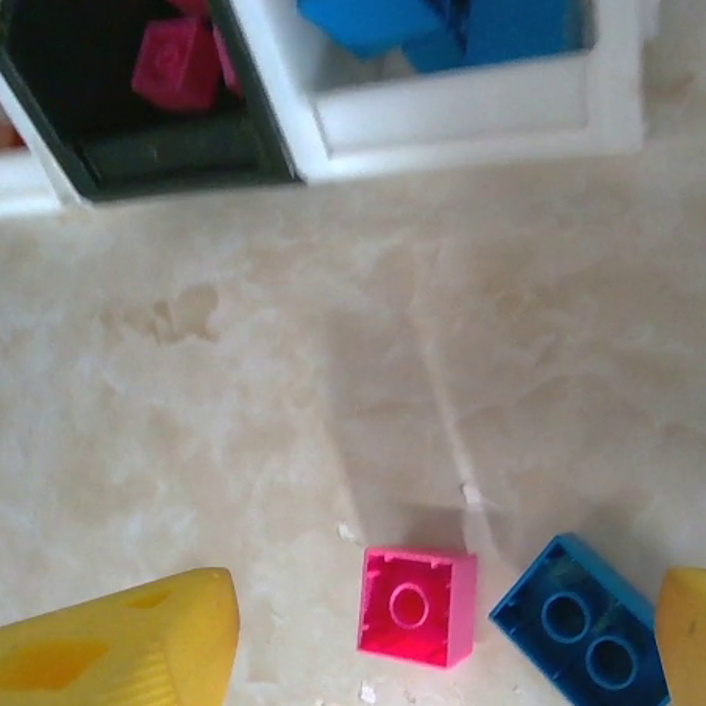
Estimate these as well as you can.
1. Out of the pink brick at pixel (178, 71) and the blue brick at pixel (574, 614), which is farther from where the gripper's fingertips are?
The pink brick
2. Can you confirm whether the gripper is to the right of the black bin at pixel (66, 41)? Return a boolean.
True
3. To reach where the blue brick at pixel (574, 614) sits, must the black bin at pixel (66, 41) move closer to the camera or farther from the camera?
Closer
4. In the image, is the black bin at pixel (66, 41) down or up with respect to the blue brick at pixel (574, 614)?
Up
